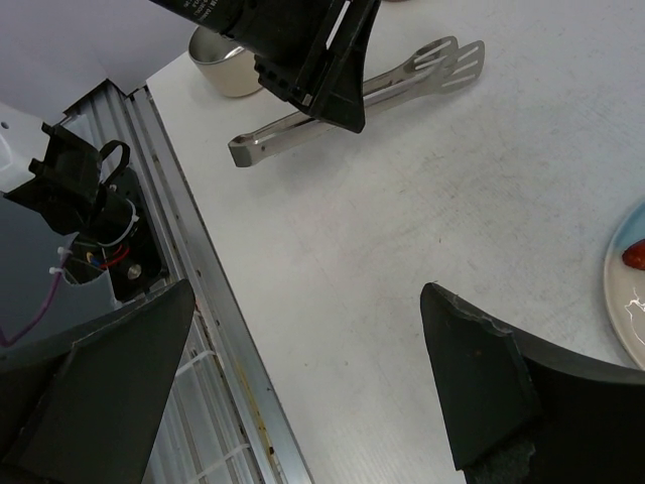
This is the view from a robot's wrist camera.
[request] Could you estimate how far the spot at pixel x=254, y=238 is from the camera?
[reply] 43.7 centimeters
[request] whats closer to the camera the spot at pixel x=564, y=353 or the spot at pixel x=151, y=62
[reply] the spot at pixel x=564, y=353
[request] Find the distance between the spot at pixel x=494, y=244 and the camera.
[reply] 34.7 centimeters
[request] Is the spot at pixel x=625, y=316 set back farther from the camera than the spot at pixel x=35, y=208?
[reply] no
